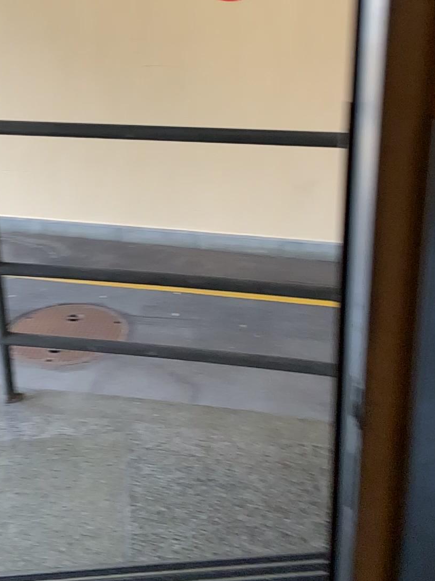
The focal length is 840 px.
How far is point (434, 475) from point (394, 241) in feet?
0.92

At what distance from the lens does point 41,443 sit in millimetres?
2561

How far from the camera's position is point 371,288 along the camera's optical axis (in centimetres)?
81

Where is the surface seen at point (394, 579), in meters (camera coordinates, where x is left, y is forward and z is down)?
(-0.19, 0.96, 0.31)

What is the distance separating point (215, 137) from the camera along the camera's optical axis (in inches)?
91.9

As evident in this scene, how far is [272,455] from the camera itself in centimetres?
250

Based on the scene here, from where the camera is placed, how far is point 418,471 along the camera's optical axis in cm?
91

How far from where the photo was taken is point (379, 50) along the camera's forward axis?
2.31 ft

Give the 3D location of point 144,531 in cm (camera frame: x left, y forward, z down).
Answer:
(19, 222, 61)

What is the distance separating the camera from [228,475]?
242cm

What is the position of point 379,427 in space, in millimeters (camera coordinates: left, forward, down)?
(-163, 876, 138)

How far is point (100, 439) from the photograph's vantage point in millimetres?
2579

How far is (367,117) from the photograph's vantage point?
0.75 m

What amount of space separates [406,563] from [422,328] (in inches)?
11.3
